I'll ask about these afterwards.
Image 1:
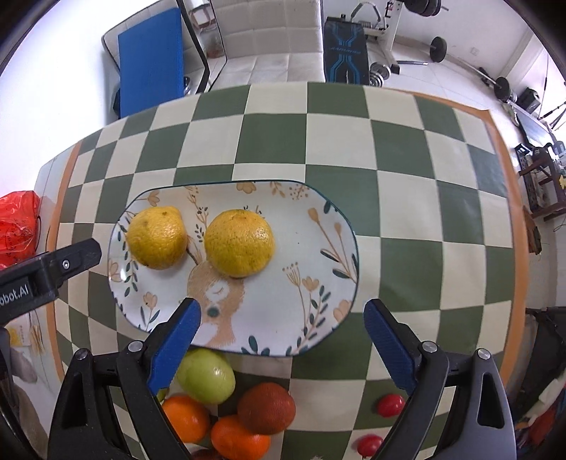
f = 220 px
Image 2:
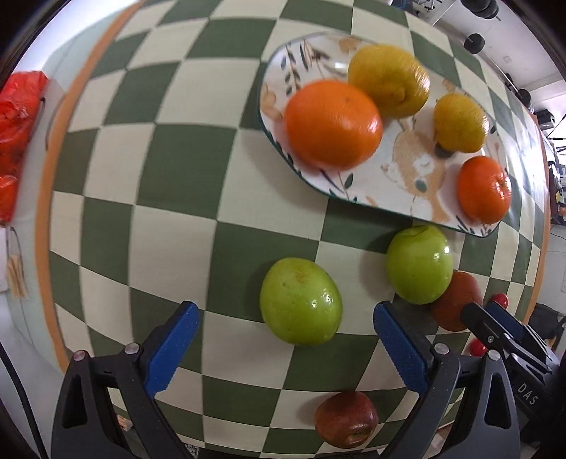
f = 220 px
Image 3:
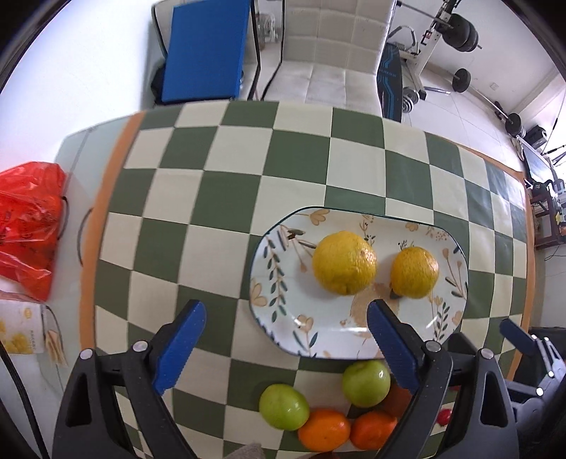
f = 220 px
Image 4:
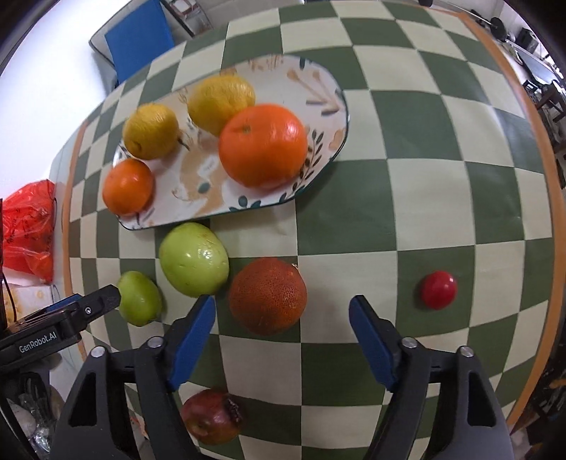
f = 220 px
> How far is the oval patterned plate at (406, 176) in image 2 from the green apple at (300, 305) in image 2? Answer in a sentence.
The 3D distance between the oval patterned plate at (406, 176) in image 2 and the green apple at (300, 305) in image 2 comes to 13.1 cm.
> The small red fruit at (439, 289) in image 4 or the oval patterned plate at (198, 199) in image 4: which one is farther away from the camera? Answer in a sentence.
Ranking the small red fruit at (439, 289) in image 4 and the oval patterned plate at (198, 199) in image 4 by depth, the farther comes out as the oval patterned plate.
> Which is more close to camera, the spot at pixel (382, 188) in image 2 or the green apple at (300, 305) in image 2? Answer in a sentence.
Of the two, the spot at pixel (382, 188) in image 2 and the green apple at (300, 305) in image 2, the one nearest the camera is the green apple at (300, 305) in image 2.
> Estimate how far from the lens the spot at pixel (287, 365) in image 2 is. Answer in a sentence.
The range from the camera to the spot at pixel (287, 365) in image 2 is 17.1 cm.
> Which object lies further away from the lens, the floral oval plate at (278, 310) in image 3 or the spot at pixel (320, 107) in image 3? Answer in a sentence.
Measured from the camera, the farther of the floral oval plate at (278, 310) in image 3 and the spot at pixel (320, 107) in image 3 is the spot at pixel (320, 107) in image 3.
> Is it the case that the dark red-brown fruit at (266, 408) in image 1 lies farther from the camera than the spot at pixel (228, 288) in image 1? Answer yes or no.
no
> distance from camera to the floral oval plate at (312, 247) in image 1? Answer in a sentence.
In camera coordinates, the floral oval plate at (312, 247) in image 1 has a depth of 19.7 cm.
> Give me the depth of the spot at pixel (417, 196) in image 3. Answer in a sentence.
Along the camera's viewing axis, the spot at pixel (417, 196) in image 3 is 25.1 cm out.
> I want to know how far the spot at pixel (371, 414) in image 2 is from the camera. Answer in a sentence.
Relative to the camera, the spot at pixel (371, 414) in image 2 sits at a depth of 13.9 cm.
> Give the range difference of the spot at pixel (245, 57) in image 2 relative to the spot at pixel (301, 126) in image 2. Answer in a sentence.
The spot at pixel (245, 57) in image 2 is more remote from the camera than the spot at pixel (301, 126) in image 2 by 3.8 cm.
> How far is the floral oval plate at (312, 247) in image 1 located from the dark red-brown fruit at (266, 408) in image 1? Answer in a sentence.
The real-world distance between the floral oval plate at (312, 247) in image 1 and the dark red-brown fruit at (266, 408) in image 1 is approximately 15.0 cm.
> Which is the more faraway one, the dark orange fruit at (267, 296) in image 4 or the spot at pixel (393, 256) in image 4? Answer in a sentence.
Measured from the camera, the farther of the dark orange fruit at (267, 296) in image 4 and the spot at pixel (393, 256) in image 4 is the spot at pixel (393, 256) in image 4.
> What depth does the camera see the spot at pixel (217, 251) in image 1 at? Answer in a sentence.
The spot at pixel (217, 251) in image 1 appears at a camera distance of 15.8 cm.
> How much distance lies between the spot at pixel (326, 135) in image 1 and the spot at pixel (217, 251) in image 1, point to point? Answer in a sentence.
The distance of the spot at pixel (326, 135) in image 1 from the spot at pixel (217, 251) in image 1 is about 17.5 cm.
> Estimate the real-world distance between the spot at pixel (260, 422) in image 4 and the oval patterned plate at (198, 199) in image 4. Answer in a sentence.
As the crow flies, the spot at pixel (260, 422) in image 4 to the oval patterned plate at (198, 199) in image 4 is 24.3 cm.
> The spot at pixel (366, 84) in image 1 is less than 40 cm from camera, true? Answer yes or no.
no
